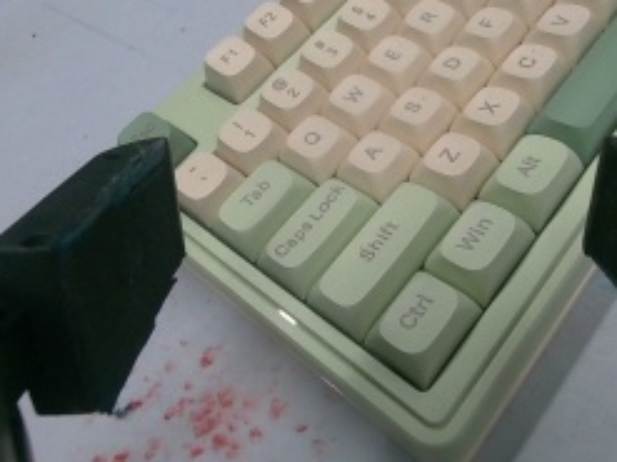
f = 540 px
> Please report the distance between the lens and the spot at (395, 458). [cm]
13.3 cm
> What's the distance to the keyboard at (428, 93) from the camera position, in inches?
5.9 in
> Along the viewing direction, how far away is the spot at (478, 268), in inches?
4.7 in
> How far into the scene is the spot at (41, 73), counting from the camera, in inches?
11.5 in
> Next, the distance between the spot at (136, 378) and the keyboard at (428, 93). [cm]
12.1 cm
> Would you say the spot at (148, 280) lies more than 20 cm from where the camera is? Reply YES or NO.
NO
